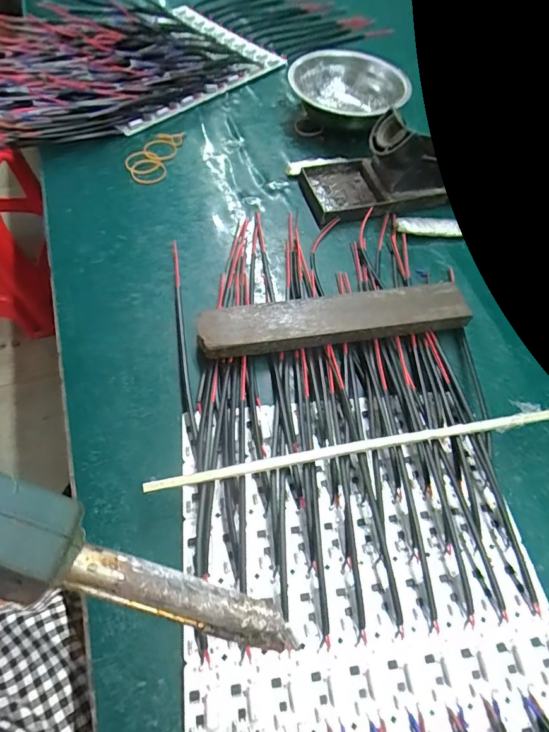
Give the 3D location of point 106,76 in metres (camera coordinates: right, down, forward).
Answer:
(-0.175, -0.304, 0.453)

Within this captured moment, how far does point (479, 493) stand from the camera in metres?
0.271

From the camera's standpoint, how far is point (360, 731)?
0.207 m

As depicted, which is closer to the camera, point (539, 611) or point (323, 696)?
point (323, 696)

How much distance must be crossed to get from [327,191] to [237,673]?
15.05 inches

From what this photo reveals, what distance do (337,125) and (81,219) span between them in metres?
0.272

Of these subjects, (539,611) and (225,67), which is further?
(225,67)

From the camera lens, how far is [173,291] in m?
0.344

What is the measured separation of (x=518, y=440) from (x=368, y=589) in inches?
5.79

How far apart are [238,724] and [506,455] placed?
8.69 inches

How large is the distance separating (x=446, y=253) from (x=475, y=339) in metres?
0.092

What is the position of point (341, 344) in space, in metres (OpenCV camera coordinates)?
(0.050, -0.016, 0.321)

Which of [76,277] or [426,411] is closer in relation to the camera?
[426,411]

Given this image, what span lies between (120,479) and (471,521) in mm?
217

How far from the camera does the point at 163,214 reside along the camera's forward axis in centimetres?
39.0

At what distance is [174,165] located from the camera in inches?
16.84

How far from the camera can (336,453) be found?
0.261 metres

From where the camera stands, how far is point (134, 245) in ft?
1.211

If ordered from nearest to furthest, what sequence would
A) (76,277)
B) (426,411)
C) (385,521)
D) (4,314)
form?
1. (385,521)
2. (426,411)
3. (76,277)
4. (4,314)

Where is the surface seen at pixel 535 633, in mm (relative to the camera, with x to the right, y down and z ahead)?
(140, 144, 232)

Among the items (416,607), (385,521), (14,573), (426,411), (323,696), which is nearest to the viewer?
(14,573)

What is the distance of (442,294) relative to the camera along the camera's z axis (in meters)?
0.331

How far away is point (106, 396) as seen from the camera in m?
0.296
